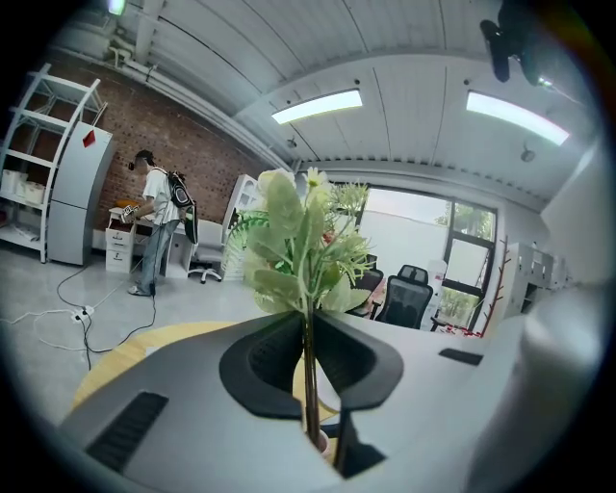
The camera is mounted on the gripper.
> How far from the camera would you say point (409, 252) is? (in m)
2.32 m
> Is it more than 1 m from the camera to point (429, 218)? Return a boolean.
true
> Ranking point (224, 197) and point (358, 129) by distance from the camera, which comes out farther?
point (224, 197)
